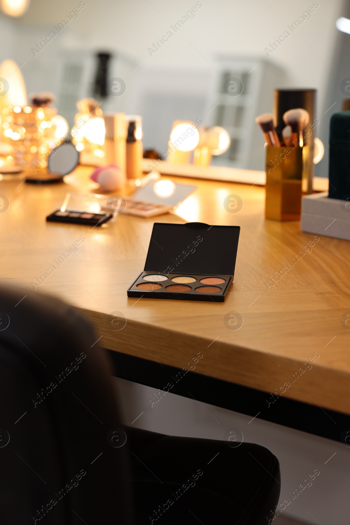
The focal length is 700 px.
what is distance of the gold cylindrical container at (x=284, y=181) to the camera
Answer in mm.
1089 mm
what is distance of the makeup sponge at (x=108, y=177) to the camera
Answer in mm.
1295 mm
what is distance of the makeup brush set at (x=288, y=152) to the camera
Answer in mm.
1076 mm
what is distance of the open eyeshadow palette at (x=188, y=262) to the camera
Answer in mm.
845 mm
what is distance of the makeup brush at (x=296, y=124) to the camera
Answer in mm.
1055 mm
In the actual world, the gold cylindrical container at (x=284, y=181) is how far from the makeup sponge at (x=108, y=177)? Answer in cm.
35.9 cm
